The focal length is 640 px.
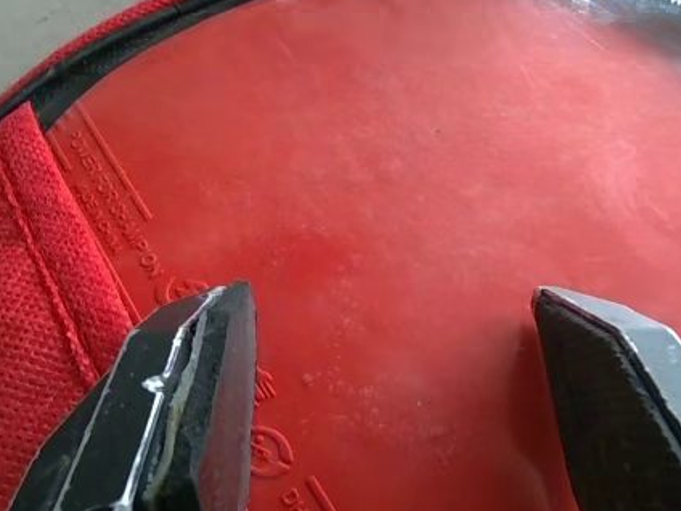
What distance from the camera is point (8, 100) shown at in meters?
0.120

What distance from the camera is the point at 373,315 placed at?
0.108 meters

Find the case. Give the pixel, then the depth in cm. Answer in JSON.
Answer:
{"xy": [458, 228], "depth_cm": 11.7}

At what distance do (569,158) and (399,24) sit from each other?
0.048 metres

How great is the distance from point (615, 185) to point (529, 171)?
1.7 centimetres

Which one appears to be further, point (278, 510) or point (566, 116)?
point (566, 116)

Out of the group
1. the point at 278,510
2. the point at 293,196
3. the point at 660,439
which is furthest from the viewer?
the point at 293,196

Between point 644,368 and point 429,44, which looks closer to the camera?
point 644,368

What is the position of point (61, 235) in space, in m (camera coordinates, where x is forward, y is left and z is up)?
(0.103, 0.046, 0.003)

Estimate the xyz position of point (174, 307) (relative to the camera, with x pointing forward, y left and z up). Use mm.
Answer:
(85, 22, -7)

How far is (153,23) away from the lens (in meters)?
0.135

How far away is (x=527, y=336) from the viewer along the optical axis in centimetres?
10.8

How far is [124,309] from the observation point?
9.9 cm

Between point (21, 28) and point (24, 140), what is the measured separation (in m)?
0.043

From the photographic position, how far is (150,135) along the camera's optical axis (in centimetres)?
12.1

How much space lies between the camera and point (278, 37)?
0.137 metres

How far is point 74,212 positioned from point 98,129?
0.022 m

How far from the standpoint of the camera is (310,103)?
0.423ft
